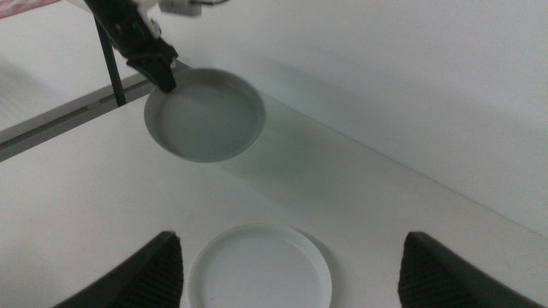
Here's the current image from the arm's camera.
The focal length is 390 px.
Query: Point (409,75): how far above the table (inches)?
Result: 6.4 inches
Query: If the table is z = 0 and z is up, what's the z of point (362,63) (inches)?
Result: 6.1 inches
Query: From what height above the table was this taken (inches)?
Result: 18.4 inches
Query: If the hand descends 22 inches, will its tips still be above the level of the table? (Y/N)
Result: N
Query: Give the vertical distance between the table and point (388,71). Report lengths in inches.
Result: 6.2 inches
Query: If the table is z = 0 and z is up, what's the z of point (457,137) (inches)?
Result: 3.5 inches
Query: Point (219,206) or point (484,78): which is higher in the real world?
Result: Point (484,78)
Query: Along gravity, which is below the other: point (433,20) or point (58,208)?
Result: Point (58,208)
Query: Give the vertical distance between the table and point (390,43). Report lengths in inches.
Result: 8.0 inches
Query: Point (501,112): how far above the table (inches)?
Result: 6.3 inches
